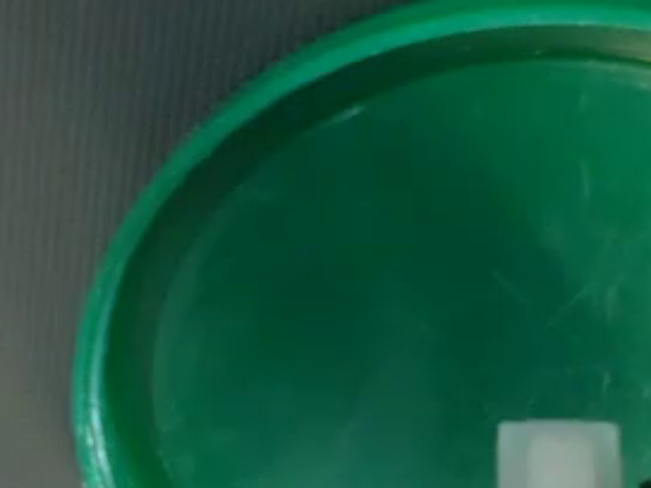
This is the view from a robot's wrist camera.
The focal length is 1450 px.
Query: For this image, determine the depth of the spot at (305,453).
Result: 14 centimetres.
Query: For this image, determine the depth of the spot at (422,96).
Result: 12 centimetres.
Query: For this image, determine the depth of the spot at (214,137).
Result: 12 centimetres.
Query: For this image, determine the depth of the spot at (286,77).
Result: 11 centimetres.
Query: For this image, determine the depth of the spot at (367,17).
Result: 12 centimetres.
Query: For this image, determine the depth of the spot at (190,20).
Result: 12 centimetres.
